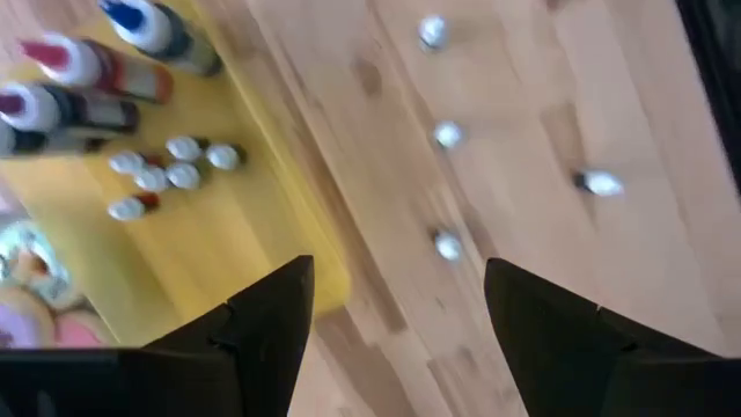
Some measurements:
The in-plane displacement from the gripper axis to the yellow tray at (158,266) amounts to 21.0 cm left and 11.0 cm down.
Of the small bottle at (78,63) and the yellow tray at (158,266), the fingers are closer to the small bottle.
